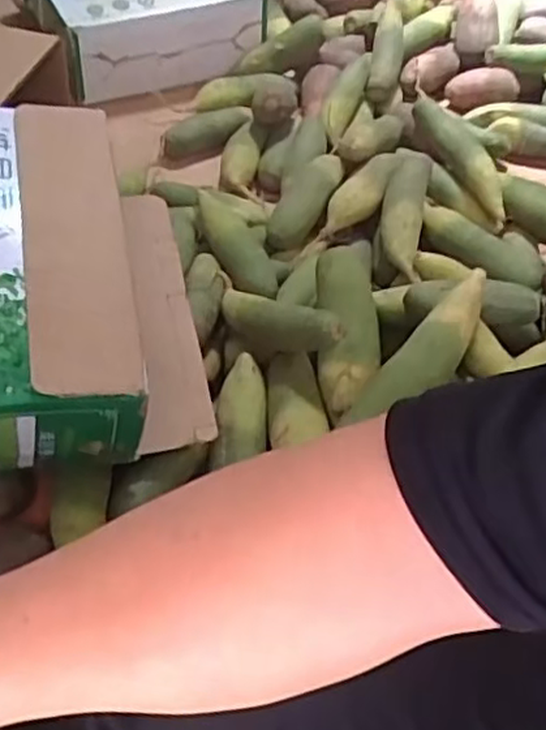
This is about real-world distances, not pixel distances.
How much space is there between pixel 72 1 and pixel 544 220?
85.0cm

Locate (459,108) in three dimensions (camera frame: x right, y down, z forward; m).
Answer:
(0.342, -0.470, 1.402)

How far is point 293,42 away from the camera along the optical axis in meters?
1.32

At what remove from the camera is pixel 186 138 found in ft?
4.04

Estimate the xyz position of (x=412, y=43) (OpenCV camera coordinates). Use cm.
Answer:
(25.9, -59.8, 142.1)

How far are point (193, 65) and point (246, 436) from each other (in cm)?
85.1

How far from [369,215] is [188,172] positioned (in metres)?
0.33

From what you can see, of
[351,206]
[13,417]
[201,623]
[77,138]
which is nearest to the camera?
[201,623]

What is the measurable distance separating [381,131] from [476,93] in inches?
12.29

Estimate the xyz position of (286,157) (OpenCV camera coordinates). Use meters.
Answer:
(0.020, -0.324, 1.187)

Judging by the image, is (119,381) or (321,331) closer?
(119,381)

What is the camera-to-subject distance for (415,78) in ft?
4.52

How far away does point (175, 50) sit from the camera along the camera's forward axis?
132.4cm

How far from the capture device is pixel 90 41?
124.7cm

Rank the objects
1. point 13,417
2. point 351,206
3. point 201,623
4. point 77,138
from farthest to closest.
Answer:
1. point 351,206
2. point 77,138
3. point 13,417
4. point 201,623

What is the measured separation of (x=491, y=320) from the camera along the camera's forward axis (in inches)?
35.57

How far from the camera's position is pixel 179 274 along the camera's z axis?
0.92m

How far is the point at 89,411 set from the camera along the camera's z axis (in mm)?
649

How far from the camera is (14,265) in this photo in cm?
67.8

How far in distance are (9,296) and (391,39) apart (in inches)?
37.85

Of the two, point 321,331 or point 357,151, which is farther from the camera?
point 357,151

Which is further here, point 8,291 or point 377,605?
point 8,291

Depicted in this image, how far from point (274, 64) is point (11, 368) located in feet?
3.04
